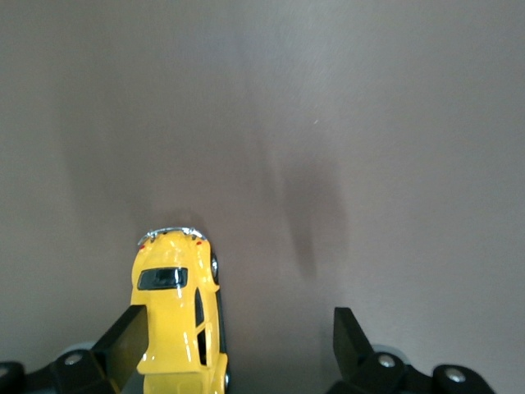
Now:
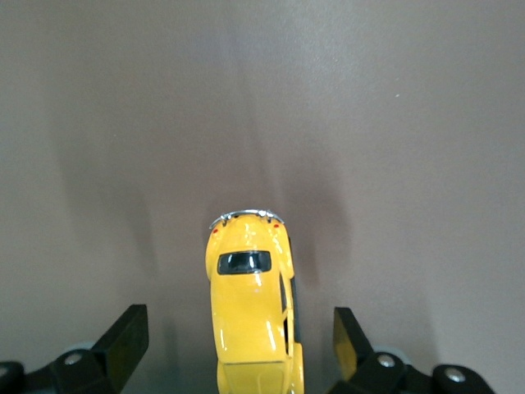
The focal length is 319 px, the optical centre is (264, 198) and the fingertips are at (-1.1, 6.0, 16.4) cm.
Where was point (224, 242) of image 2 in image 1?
[147, 258]
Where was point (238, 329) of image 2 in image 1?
[154, 344]
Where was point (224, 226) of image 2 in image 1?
[152, 242]
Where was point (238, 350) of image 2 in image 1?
[157, 361]
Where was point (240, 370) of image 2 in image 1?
[161, 380]
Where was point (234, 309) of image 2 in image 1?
[151, 325]
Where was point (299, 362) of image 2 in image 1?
[221, 372]
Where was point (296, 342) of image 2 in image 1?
[221, 353]
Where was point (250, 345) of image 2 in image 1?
[168, 357]
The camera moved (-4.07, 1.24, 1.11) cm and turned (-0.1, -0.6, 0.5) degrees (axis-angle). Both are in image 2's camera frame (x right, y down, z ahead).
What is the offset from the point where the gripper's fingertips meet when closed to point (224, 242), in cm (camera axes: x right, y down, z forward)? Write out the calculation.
In image 1: (147, 258)
Lens distortion: small
Corrected for the turn = (147, 258) rotated by (0.1, 0.6, -0.5) degrees = (151, 258)
Parallax in x = 151 − 224 = -73 px
Pixels from centre = 151 − 264 = -113 px
Depth = (focal length × move right − pixels from centre × move ahead) ÷ parallax = (319 × (-4.07) − (-113) × 1.11) ÷ (-73) = (-1298.33 − (-125.43)) ÷ (-73) = -1172.9 ÷ (-73) = 16.1 cm
Right of the camera = (x − centre x) × depth ÷ focal length = (224 − 264) × 16.1 ÷ 319 = -2.0 cm
Down from the camera = (y − centre y) × depth ÷ focal length = (242 − 198) × 16.1 ÷ 319 = 2.2 cm
Offset = (right, down, depth) − fingertips = (-2.0, 2.2, 16.1) − (-1.1, 6.0, 16.4) = (-0.9, -3.8, -0.3) cm
Between the fingers? no
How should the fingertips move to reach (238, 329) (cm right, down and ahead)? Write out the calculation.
In image 1: (154, 344)
Lens distortion: small
Corrected for the turn = (154, 344) rotated by (0.1, 0.6, -0.5) degrees = (159, 344)
Parallax in x = 159 − 238 = -79 px
Pixels from centre = 159 − 264 = -105 px
Depth = (focal length × move right − pixels from centre × move ahead) ÷ parallax = (319 × (-4.07) − (-105) × 1.11) ÷ (-79) = (-1298.33 − (-116.55)) ÷ (-79) = -1181.78 ÷ (-79) = 15.0 cm
Right of the camera = (x − centre x) × depth ÷ focal length = (238 − 264) × 15.0 ÷ 319 = -1.2 cm
Down from the camera = (y − centre y) × depth ÷ focal length = (329 − 198) × 15.0 ÷ 319 = 6.2 cm
Offset = (right, down, depth) − fingertips = (-1.2, 6.2, 15.0) − (-1.1, 6.0, 16.4) = (-0.1, 0.2, -1.4) cm
Between the fingers? yes
